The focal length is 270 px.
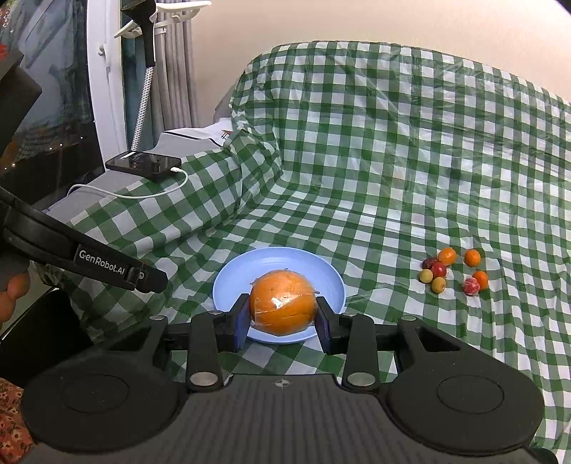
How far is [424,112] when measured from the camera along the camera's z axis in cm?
55.0

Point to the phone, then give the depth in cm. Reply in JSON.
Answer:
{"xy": [143, 164], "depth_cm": 42.9}

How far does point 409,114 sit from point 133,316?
2.342 feet

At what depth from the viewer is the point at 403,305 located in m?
0.38

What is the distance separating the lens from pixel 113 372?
0.05 metres

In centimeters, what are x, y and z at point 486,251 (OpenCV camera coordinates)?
(44.1, 2.6, 46.0)

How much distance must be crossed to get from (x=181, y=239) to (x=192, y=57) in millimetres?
935

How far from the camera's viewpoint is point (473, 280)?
0.38 m

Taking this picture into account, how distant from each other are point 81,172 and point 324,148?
158.6 centimetres

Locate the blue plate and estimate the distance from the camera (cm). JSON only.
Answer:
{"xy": [232, 282], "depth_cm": 41.4}

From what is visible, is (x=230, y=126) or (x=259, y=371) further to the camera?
(x=230, y=126)

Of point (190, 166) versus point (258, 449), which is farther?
point (190, 166)

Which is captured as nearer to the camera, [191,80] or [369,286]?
[369,286]

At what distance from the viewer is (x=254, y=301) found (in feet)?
0.42

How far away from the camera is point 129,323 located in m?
0.30

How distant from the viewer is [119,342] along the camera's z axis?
0.07 meters

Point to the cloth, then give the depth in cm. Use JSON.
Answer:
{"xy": [393, 143], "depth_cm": 60.2}

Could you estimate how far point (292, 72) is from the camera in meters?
0.64

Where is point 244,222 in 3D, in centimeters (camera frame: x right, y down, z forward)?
(-8.4, -3.5, 56.9)

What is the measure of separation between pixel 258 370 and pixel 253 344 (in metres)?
0.04

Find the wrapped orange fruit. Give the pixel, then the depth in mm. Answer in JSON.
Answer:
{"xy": [282, 309], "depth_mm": 124}
